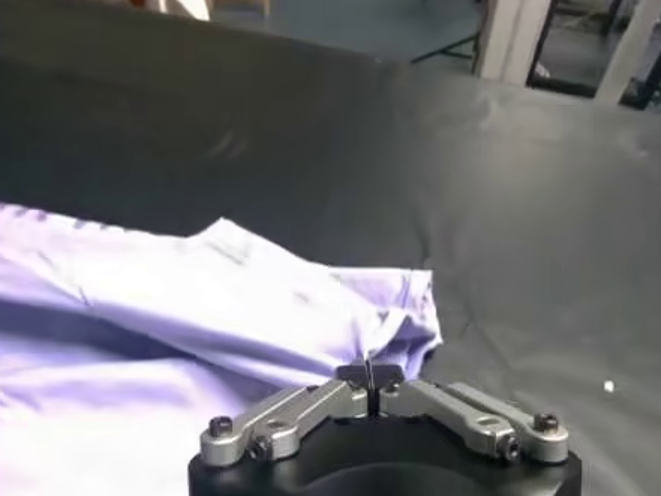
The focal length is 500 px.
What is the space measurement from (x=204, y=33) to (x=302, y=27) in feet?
7.502

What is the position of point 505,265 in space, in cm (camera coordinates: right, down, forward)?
(12.2, 1.3, 34.1)

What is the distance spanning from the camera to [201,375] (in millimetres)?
267

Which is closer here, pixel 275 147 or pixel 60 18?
pixel 275 147

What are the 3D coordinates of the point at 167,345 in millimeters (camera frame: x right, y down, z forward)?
(-90, 54, 274)

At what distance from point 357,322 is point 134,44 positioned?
0.454 metres

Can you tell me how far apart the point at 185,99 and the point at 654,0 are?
1219 mm

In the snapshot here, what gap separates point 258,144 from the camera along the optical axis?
0.429 metres

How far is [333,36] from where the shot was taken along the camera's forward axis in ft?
8.533

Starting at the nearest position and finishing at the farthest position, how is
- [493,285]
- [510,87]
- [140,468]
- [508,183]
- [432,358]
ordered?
1. [140,468]
2. [432,358]
3. [493,285]
4. [508,183]
5. [510,87]

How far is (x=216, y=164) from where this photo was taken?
1.334ft

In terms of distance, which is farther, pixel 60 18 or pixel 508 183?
pixel 60 18

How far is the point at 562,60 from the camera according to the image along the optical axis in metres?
2.529

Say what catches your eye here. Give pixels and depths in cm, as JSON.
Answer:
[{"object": "T-shirt", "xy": [87, 315], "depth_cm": 26.5}]

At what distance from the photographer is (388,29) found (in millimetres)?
2730

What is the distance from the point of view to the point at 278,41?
0.581m

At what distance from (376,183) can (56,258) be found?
0.233 m

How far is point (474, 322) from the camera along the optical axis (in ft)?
1.001
